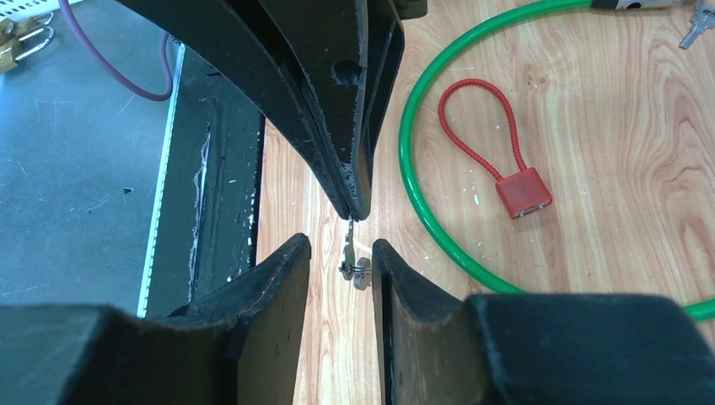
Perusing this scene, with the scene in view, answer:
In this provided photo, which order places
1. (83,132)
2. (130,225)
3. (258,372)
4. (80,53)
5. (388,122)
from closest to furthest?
(258,372)
(388,122)
(130,225)
(83,132)
(80,53)

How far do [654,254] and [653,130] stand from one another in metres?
0.10

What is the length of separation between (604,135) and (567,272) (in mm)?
119

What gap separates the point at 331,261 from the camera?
0.34 metres

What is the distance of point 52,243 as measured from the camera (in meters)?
0.44

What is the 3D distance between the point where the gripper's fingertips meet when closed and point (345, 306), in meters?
0.19

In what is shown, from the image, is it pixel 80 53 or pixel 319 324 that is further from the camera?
pixel 80 53

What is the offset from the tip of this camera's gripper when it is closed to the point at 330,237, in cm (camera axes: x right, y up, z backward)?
(-1.6, -1.7, -19.2)

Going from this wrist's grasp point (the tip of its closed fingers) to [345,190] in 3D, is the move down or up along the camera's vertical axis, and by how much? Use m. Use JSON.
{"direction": "up", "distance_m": 0.022}

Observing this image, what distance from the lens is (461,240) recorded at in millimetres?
307

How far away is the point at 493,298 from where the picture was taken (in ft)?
0.11

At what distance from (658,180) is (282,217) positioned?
320 millimetres

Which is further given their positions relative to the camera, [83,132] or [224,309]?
[83,132]

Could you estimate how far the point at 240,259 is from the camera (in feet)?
1.19

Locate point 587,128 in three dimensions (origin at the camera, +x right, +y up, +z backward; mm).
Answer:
(197, 61, -302)

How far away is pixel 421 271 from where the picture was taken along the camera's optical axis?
30.9cm

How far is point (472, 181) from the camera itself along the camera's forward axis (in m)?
0.32

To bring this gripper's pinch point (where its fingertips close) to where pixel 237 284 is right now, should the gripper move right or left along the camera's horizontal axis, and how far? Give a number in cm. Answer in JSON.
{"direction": "left", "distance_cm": 2.5}

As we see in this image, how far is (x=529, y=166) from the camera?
30.7 cm

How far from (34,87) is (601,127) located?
0.73 meters

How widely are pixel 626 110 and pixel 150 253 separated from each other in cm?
47.7

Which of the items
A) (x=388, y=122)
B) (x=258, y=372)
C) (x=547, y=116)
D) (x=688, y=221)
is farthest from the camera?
(x=388, y=122)

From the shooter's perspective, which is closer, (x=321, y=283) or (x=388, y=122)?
(x=321, y=283)

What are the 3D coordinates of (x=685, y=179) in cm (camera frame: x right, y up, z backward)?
(25.2, 1.6, -27.3)

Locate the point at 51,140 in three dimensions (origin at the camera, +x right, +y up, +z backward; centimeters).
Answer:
(-41.4, 8.2, -49.1)

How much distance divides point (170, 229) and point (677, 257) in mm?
455

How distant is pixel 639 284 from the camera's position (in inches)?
10.34
